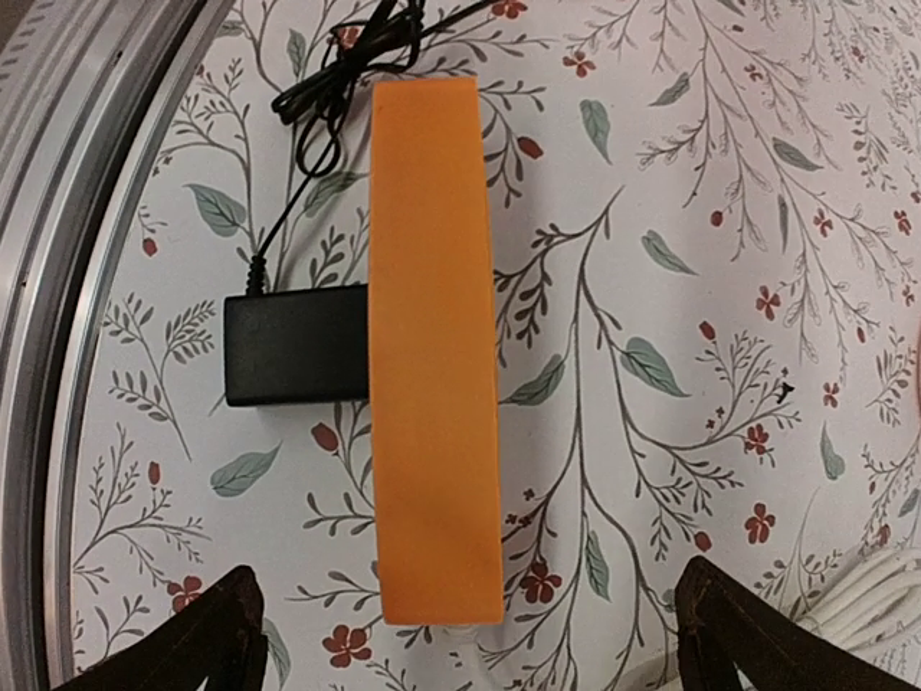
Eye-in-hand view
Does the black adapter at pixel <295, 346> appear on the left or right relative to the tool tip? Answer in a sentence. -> Relative to the gripper, the black adapter at pixel <295, 346> is on the left.
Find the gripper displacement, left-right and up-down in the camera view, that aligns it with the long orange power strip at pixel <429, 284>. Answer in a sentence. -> To point right at the long orange power strip at pixel <429, 284>, I need to shift 0.9cm to the left and 4.9cm up.
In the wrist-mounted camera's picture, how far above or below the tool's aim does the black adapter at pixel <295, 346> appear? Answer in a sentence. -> The up/down move of the end effector in its own frame that lines it up with the black adapter at pixel <295, 346> is 2.7cm up.
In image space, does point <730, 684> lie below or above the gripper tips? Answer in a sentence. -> In the picture, point <730, 684> is below the gripper tips.
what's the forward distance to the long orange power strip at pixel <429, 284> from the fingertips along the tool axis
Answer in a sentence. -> Counting only the direction the gripper points, the long orange power strip at pixel <429, 284> is ahead of the jaw tips by 5.5cm.
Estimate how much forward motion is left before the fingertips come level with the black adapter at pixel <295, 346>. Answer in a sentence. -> The remaining forward travel before the fingers are even with the black adapter at pixel <295, 346> is 6.5cm.
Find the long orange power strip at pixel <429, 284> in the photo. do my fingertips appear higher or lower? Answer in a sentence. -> In the photo, the fingertips appear lower than the long orange power strip at pixel <429, 284>.
